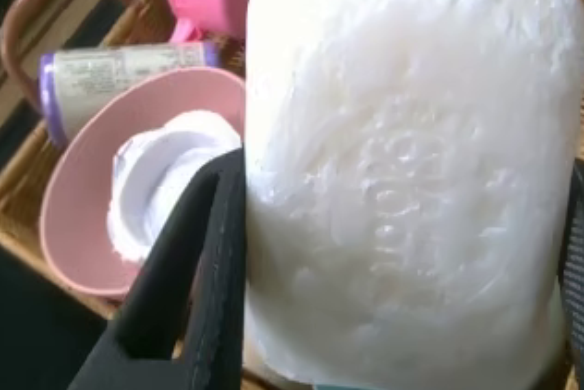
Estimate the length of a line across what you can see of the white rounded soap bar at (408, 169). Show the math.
Real size ~ 6.2 cm
Edges: (247, 160), (568, 178)
Size in the image = sqrt((568 - 247)**2 + (178 - 160)**2) = 322 px
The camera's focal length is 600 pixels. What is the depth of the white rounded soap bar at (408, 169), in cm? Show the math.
Depth = focal length * real size / size in the image = 600 * 6.2 / 322 = 11.6 cm
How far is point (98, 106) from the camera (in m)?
0.378
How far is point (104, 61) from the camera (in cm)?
38.0
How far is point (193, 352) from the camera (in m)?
0.087
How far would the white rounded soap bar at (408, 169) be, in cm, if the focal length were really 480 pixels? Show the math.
Depth = focal length * real size / size in the image = 480 * 6.2 / 322 = 9.2 cm
